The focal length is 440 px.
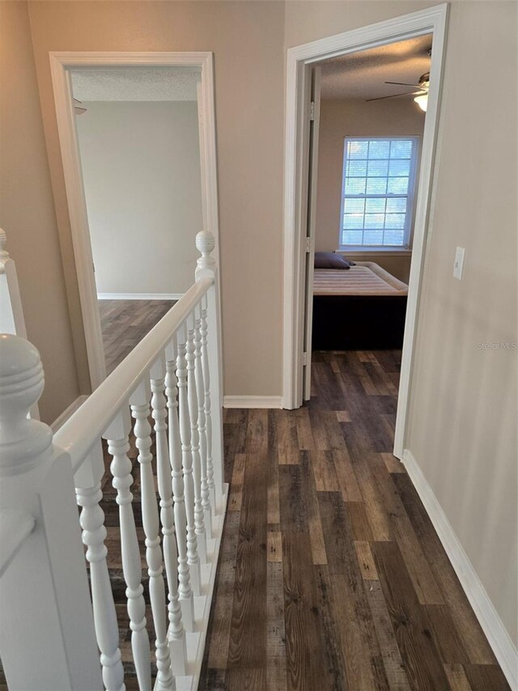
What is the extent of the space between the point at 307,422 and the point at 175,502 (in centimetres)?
173

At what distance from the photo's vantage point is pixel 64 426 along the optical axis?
2.07 ft

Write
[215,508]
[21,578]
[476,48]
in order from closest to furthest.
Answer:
[21,578] → [476,48] → [215,508]

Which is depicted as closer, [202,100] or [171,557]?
[171,557]

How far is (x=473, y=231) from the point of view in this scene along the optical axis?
5.47 feet

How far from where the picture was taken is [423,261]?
2137mm

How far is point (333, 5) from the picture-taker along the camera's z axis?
223 centimetres

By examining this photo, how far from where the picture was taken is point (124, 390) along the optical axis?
786 millimetres

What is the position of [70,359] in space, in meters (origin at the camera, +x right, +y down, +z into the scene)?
(-1.27, 0.10, 2.97)

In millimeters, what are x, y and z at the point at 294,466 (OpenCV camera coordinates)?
(195, 670, 2449)

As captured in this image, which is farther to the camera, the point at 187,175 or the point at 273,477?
the point at 187,175

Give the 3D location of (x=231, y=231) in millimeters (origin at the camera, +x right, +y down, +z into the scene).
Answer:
(-177, -725, 2797)

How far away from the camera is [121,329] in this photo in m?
5.01

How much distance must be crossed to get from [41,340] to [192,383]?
5.18 ft

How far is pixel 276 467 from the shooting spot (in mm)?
2447

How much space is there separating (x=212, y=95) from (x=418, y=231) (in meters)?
1.43

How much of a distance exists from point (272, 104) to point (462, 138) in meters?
1.24

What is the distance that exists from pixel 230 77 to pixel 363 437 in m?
2.26

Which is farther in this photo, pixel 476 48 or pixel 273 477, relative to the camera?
pixel 273 477

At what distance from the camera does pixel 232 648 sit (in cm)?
148

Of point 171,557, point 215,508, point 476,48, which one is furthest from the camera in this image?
point 215,508

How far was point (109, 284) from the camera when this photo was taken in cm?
641

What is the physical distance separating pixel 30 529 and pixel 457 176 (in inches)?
75.0
